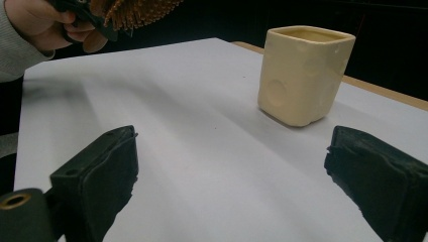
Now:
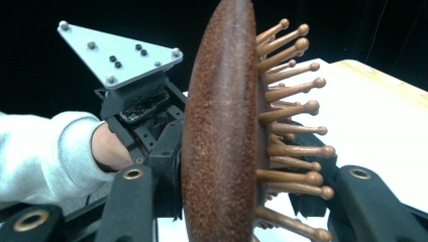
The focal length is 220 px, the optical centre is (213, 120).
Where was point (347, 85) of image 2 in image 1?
[233, 49]
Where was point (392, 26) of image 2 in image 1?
hidden
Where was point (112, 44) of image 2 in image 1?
out of view
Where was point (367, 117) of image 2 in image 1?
[244, 61]
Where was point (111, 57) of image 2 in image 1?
out of view
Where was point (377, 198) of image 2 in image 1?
on the gripper
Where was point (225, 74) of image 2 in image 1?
out of view
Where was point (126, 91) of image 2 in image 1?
out of view
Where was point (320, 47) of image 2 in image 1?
hidden
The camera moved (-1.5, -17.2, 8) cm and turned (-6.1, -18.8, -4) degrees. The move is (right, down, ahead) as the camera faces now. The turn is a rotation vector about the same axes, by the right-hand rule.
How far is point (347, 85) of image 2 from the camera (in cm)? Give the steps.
Match in image 1: (233, 49)
Lens distortion: small
With the camera's turn undone = (233, 49) rotated by (6.1, 18.8, 4) degrees = (320, 18)
Shift in y = 18 - 85 = -67 px
Pixels from centre = 18 - 120 = -102 px
Depth = (focal length * move down - pixels from centre * move ahead) / shift = (220 * (-17.2) - (-102) * 8) / (-67) = (-3784 - (-816)) / (-67) = -2968 / (-67) = 44.3 cm
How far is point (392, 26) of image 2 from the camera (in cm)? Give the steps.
Match in image 1: hidden, so can't triangulate
Depth by eye ≈ 112.5 cm
